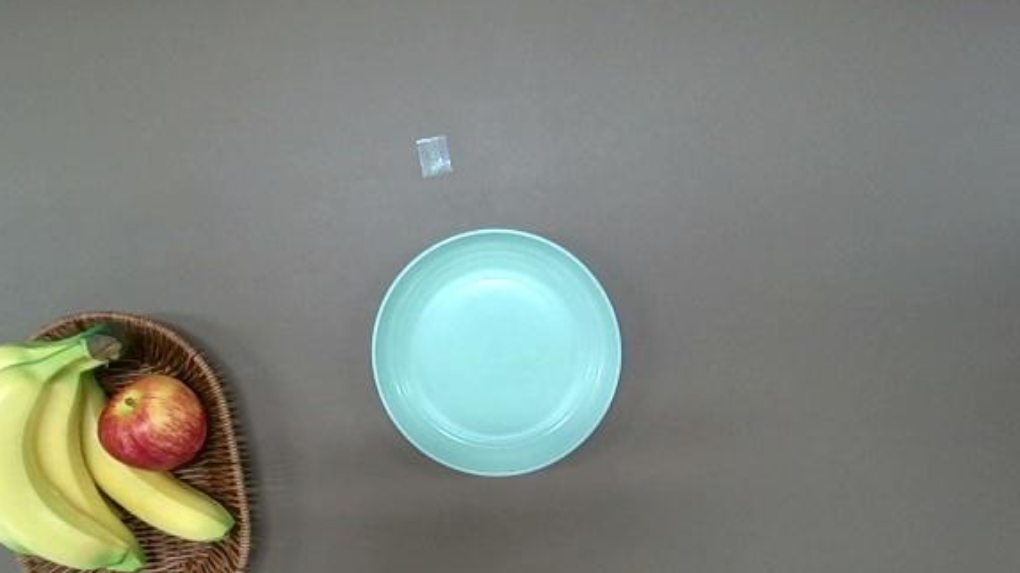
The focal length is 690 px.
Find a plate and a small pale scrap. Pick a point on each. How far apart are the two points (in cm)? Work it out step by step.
Plate: at (495, 340), depth: about 56.7 cm
Small pale scrap: at (433, 148), depth: about 56.0 cm
Difference across the image: about 16.4 cm
Depth difference = 56.7 - 56.0 = 0.7 cm
Straight-line distance = sqrt(difference across the image^2 + depth difference^2) = sqrt(16.4^2 + 0.7^2) = 16.4 cm
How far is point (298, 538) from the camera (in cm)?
59.8
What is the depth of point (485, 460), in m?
0.56
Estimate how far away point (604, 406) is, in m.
0.55
